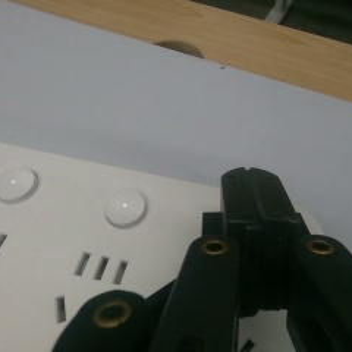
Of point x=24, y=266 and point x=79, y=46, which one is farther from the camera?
Point x=79, y=46.
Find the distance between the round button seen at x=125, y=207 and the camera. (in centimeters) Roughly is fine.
Approximately 11 cm.
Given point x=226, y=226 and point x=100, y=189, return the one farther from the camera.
Point x=100, y=189.
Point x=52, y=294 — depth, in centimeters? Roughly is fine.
Approximately 10 cm.
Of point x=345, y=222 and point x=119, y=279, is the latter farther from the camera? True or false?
False.
